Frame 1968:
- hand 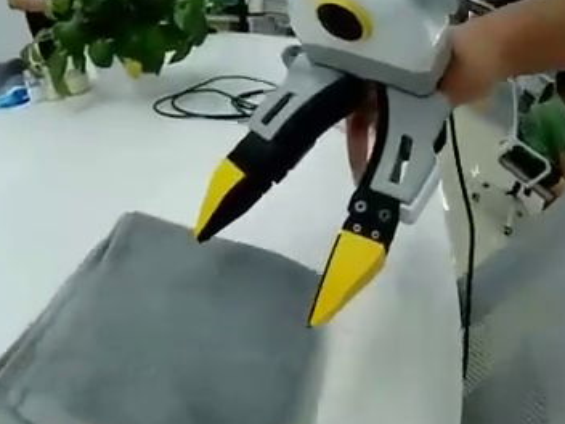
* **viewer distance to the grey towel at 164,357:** 16.4cm
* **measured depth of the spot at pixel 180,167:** 39.1cm
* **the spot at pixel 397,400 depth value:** 19.9cm
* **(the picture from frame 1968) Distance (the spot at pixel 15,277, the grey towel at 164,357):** 17.7cm
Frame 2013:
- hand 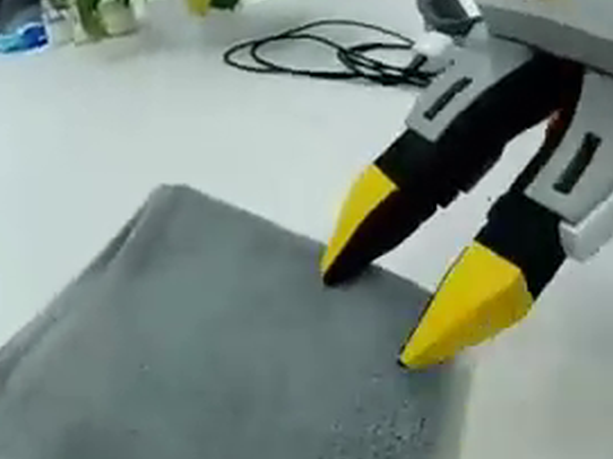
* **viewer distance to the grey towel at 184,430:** 14.0cm
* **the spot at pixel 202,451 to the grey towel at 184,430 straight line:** 1.0cm
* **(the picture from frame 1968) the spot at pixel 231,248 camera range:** 23.5cm
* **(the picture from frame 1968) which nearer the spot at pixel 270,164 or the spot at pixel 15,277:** the spot at pixel 270,164
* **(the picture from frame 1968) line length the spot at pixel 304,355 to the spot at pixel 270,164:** 11.2cm
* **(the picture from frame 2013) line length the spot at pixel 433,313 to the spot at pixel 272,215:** 16.7cm
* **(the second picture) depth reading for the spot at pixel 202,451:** 13.6cm
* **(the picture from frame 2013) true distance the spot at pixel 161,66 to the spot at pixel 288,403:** 49.4cm
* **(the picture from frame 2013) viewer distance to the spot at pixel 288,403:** 15.2cm
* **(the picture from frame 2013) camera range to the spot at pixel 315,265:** 20.4cm
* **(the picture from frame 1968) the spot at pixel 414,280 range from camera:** 29.7cm
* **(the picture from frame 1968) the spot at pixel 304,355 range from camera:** 18.9cm
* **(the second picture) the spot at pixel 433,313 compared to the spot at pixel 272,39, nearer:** the spot at pixel 433,313
